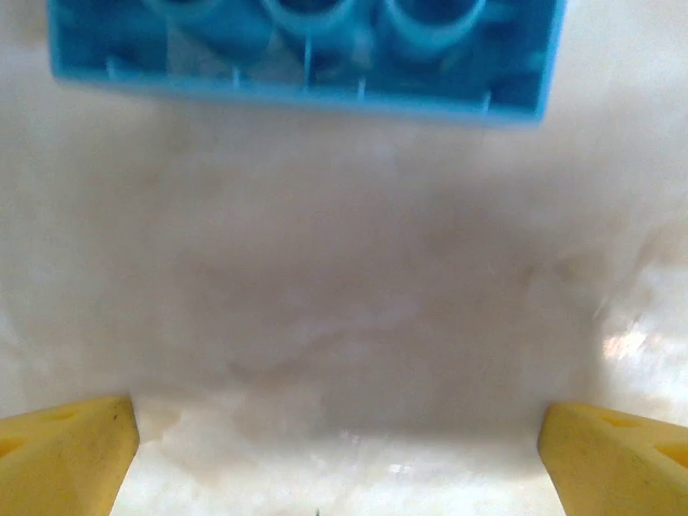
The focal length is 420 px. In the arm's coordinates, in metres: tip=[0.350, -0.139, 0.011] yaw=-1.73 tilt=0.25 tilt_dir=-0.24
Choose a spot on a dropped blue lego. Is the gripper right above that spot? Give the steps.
Dropped blue lego: pixel (462, 59)
Spot straight below the gripper: (340, 415)
Gap right in the image: about 0.019 m
Gap up in the image: about 0.071 m
Image right, in the arm's axes = (cos(yaw), sin(yaw)) = (cos(-1.73), sin(-1.73)) = (-0.159, -0.987)
Image up, in the arm's axes = (-sin(yaw), cos(yaw)) = (0.987, -0.159)
Move = gap right * image right + gap up * image up = 0.019 * (-0.159, -0.987) + 0.071 * (0.987, -0.159) = (0.067, -0.030) m
Goal = tip + move = (0.350, -0.139) + (0.067, -0.030) = (0.417, -0.169) m
Distance to move = sqrt(0.067^2 + (-0.030)^2) = 0.073 m
Lined up (within 0.02 m)? 0.073 >= 0.02, so no
